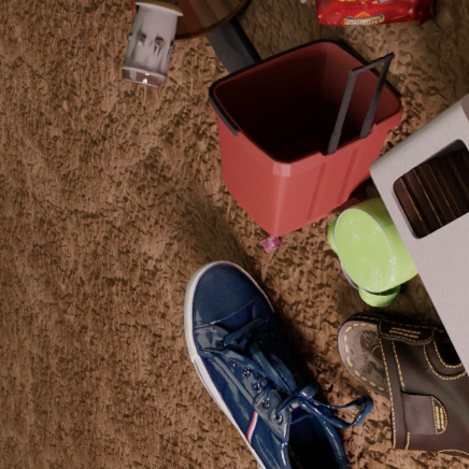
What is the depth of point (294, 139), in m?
0.77
